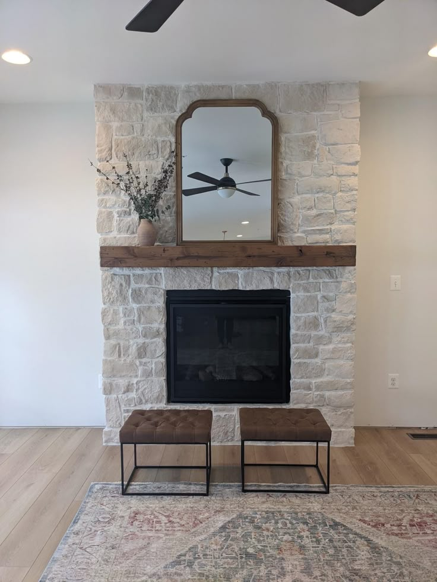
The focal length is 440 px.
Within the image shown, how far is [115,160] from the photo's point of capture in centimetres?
316

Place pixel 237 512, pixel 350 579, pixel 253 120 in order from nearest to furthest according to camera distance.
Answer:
pixel 350 579
pixel 237 512
pixel 253 120

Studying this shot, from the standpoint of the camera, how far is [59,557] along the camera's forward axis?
205 cm

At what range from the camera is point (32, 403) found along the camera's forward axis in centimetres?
360

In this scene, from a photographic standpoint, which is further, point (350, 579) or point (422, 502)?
point (422, 502)

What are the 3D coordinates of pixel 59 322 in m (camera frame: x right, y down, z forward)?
(-1.28, 0.25, 3.56)

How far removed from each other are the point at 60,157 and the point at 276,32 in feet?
6.29

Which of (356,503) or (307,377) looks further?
(307,377)

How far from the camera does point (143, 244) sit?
9.98ft

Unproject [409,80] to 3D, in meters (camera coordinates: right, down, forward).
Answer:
(1.32, -1.45, 3.05)

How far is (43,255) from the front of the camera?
11.6 feet

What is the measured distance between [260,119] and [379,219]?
47.3 inches

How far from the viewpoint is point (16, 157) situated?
11.4ft

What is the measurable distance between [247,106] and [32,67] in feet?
4.62

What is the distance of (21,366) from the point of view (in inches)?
141

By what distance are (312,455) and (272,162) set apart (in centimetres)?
206

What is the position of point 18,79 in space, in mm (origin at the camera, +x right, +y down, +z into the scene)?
(-1358, -1432, 3002)

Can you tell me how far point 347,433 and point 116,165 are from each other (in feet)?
8.39

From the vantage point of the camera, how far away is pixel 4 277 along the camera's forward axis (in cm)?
355

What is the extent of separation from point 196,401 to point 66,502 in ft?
3.67

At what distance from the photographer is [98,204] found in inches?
125

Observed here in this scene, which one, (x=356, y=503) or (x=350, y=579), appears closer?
(x=350, y=579)

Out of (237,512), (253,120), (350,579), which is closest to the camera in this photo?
(350,579)
